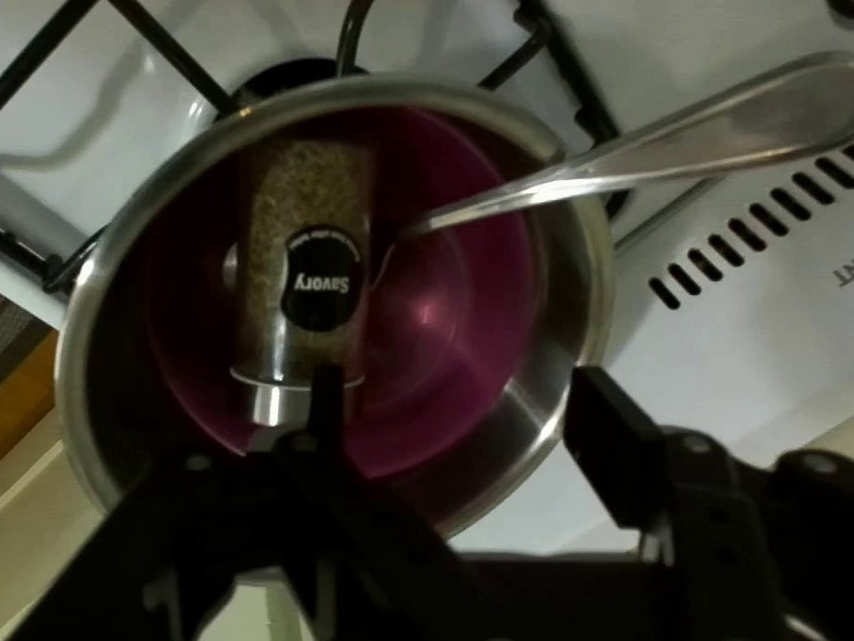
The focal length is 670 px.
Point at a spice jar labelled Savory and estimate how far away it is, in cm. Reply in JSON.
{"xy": [301, 290], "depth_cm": 19.7}
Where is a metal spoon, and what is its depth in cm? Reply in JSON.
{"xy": [802, 108], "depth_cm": 15.1}
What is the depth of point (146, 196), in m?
0.163
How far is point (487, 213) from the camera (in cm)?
19.0
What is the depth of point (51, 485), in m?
1.226
